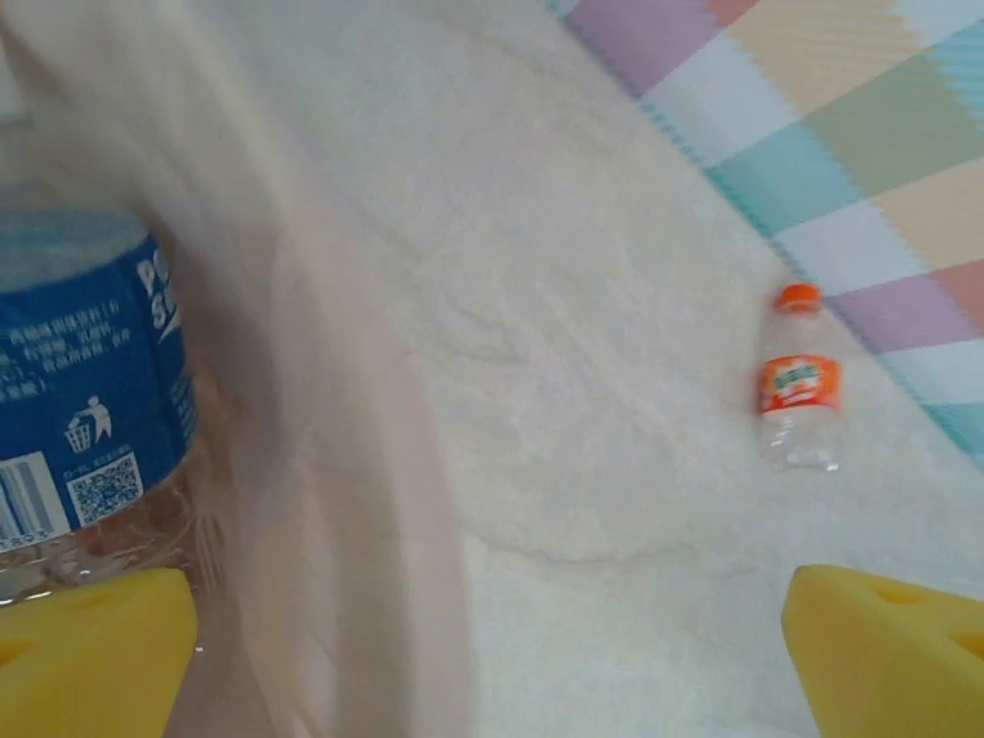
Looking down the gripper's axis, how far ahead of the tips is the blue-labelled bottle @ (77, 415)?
Roughly 1.7 centimetres.
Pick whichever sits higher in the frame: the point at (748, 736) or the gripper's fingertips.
In the frame, the gripper's fingertips appear higher than the point at (748, 736).
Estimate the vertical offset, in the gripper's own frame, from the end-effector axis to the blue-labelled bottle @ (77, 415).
You'd move 2.3 centimetres up.
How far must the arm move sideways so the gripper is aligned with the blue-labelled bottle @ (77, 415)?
Should be 6.7 centimetres to the left.
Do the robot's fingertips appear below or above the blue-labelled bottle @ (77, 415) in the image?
The robot's fingertips appear below the blue-labelled bottle @ (77, 415) in the image.
